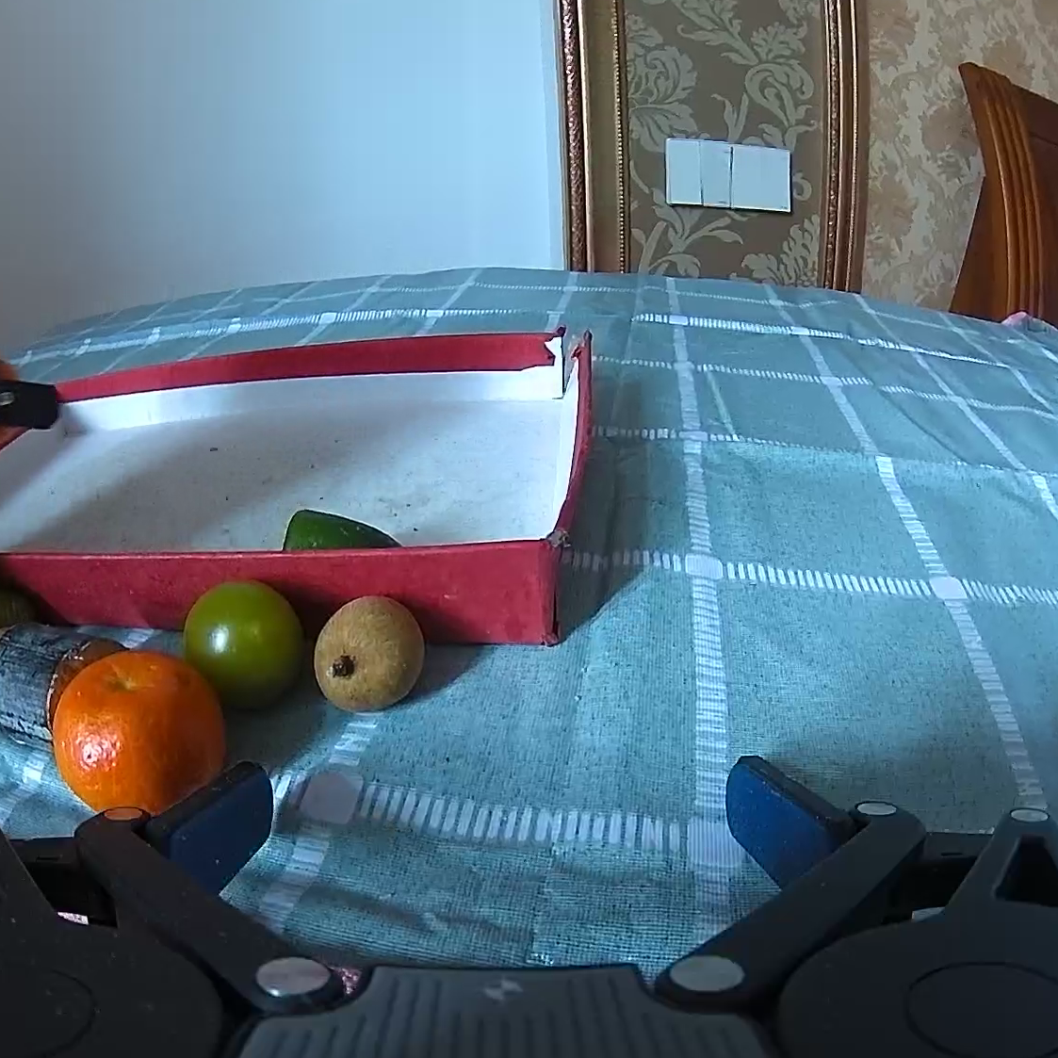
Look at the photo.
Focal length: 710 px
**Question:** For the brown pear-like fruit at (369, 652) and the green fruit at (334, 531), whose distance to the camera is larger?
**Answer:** green fruit

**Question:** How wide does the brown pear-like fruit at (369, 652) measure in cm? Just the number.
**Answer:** 2.9

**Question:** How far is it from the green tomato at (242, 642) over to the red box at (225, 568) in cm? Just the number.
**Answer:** 3.1

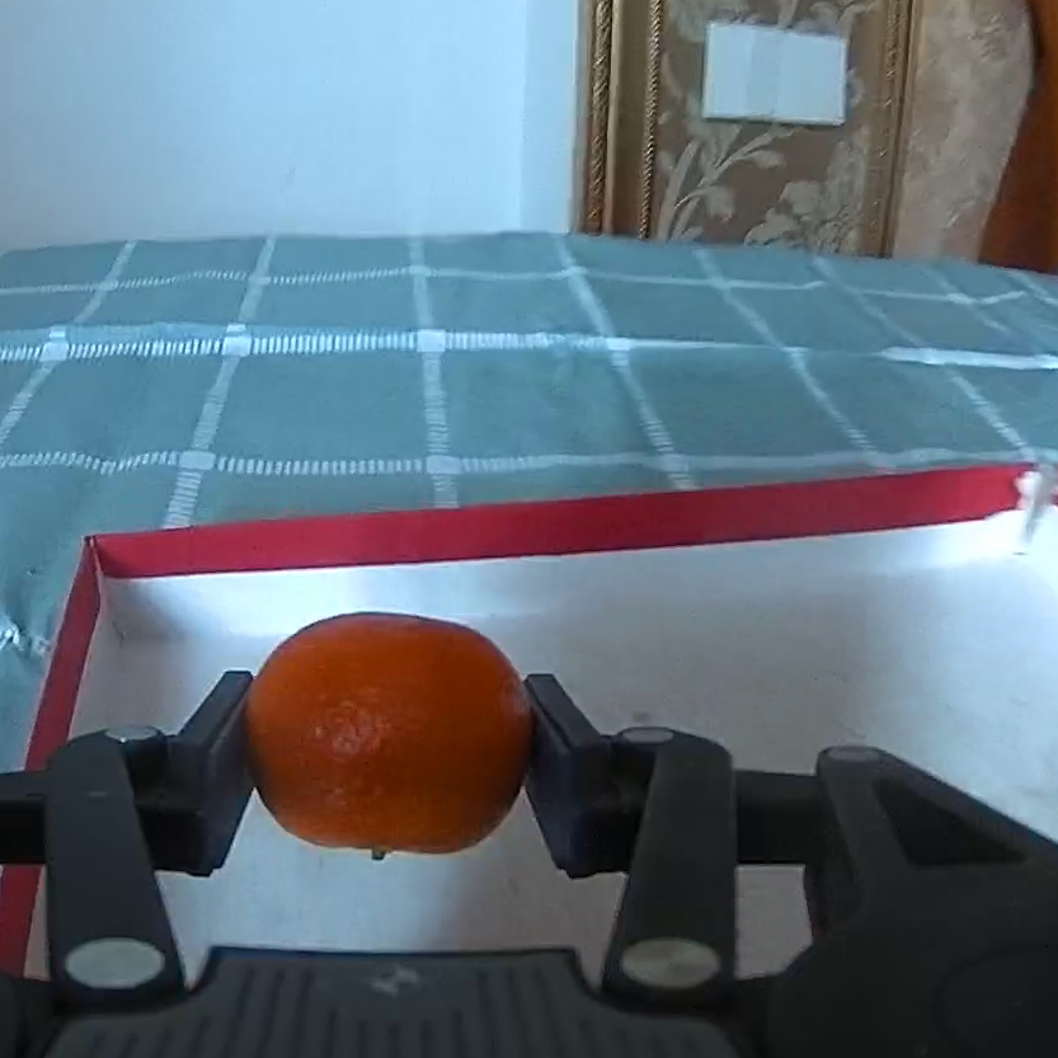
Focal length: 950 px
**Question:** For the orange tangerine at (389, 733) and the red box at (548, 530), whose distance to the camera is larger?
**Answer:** red box

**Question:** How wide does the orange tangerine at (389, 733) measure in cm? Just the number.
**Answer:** 3.8

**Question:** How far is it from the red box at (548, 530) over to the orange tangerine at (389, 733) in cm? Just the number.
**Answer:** 15.2

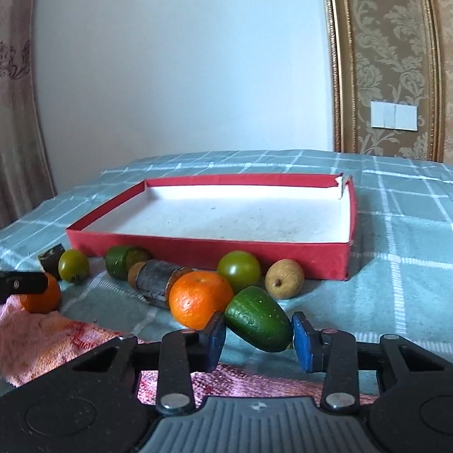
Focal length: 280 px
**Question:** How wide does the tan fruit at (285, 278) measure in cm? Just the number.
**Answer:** 2.9

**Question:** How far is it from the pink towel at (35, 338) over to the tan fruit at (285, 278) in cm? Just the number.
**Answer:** 19.4

